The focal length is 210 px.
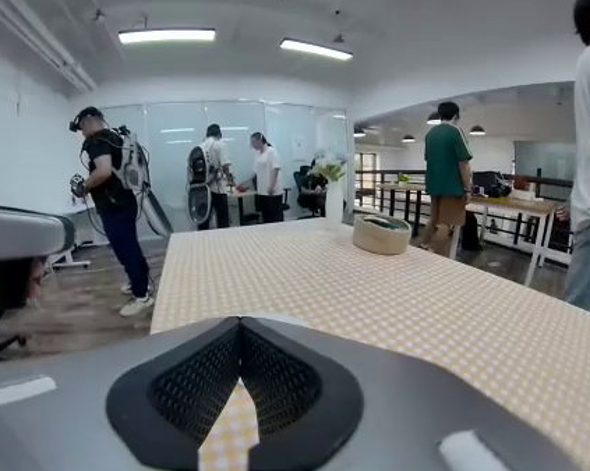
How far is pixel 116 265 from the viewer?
6.486 feet

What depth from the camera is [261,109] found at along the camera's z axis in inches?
134.07

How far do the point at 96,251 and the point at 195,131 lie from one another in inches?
99.77

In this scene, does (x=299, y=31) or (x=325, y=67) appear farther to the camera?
(x=325, y=67)

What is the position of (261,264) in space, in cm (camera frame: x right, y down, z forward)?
(-9.4, 8.3, 60.2)

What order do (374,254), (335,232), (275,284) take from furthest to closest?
(335,232) → (374,254) → (275,284)

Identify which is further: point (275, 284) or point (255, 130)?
point (255, 130)

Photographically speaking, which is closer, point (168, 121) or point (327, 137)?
point (168, 121)

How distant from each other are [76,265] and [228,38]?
430.6 cm

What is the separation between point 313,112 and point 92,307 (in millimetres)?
4683

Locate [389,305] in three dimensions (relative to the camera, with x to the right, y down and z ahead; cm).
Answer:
(19.2, 14.1, 42.2)

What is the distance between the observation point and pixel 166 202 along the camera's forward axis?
3.024 m

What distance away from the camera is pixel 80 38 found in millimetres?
1180

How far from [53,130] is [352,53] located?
4.680 metres

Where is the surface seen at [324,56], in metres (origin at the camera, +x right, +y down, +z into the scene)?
(0.838, -3.754, 3.669)

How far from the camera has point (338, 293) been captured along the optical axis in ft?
1.531

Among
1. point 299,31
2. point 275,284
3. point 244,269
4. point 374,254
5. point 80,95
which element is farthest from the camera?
point 299,31

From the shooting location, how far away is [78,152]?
80.38 inches

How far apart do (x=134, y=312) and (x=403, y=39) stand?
5.406m

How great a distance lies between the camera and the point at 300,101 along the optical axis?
3.739m

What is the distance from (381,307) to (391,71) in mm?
4617

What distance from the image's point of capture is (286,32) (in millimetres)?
2738

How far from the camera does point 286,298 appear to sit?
1.442 feet
